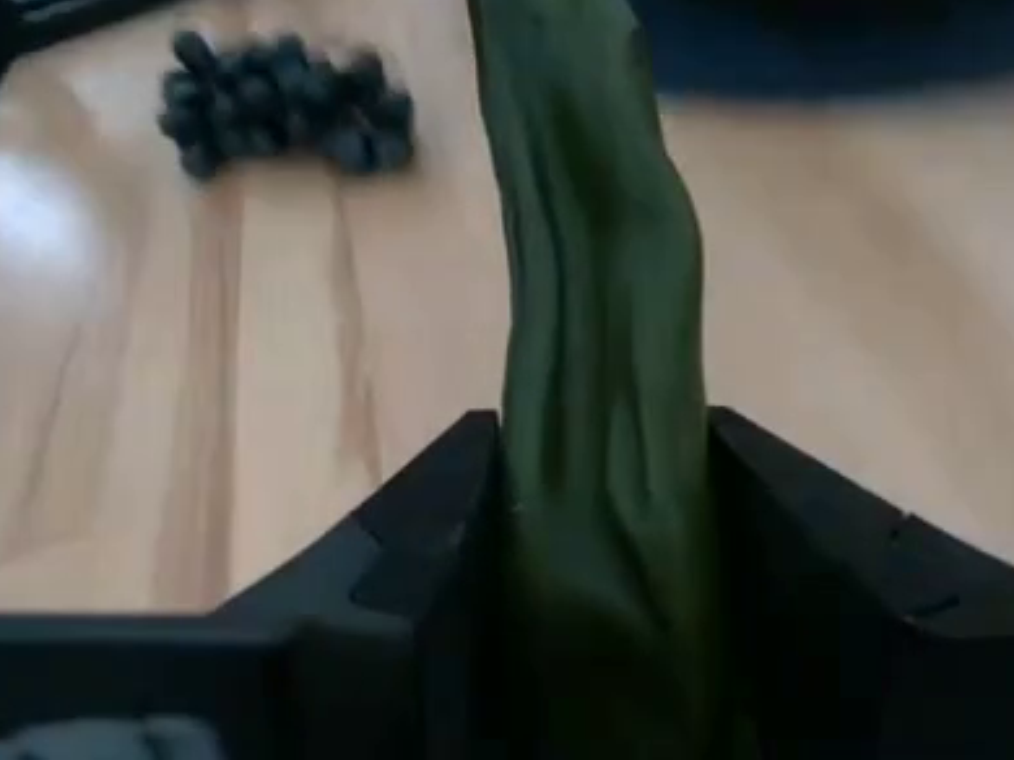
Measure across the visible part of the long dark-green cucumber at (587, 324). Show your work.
Real size ≈ 2.2 cm
Edge pixels: (509, 330), (701, 316)
Size in the image = √((701 − 509)² + (330 − 316)²) = 193 px
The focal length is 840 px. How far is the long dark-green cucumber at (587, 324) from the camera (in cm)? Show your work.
Depth = focal length × real size ÷ size in the image = 840 × 2.2 ÷ 193 = 9.6 cm
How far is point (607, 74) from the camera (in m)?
0.100
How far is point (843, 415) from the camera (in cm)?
22.3
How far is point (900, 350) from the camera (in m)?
0.234
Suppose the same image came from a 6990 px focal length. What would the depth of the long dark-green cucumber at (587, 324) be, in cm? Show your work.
Depth = focal length × real size ÷ size in the image = 6990 × 2.2 ÷ 193 = 79.7 cm
